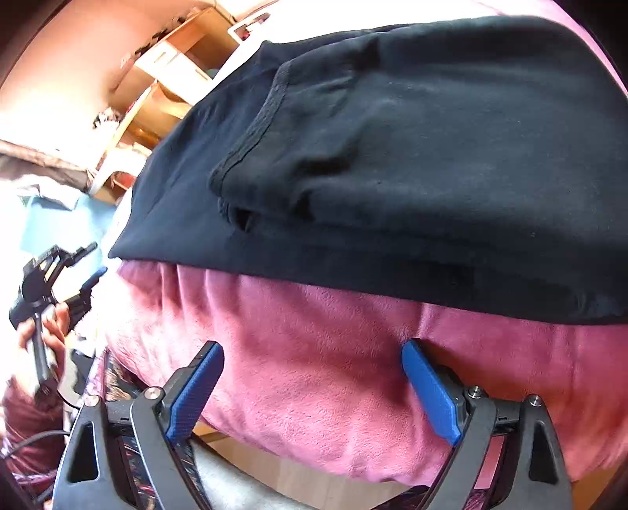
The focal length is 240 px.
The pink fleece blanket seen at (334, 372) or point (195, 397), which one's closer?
Point (195, 397) is closer.
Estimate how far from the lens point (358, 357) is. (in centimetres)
The camera is 10.7 centimetres from point (358, 357).
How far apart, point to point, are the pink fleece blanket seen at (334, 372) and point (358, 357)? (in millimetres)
About 14 millimetres.
